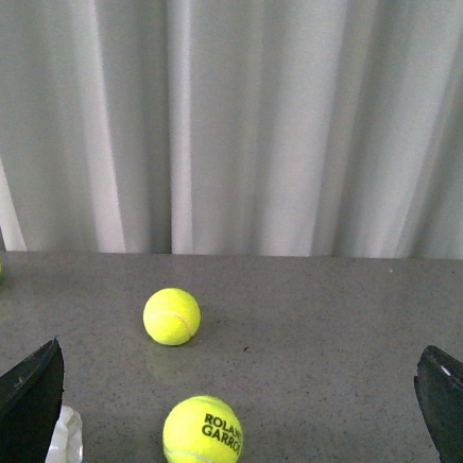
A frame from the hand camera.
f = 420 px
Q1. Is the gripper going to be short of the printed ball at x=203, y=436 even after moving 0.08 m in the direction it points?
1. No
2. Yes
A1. 2. Yes

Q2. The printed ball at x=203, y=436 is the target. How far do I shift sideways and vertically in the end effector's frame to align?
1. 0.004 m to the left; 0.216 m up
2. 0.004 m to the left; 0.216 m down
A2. 2. 0.004 m to the left; 0.216 m down

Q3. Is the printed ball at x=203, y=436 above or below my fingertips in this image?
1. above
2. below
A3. 2. below

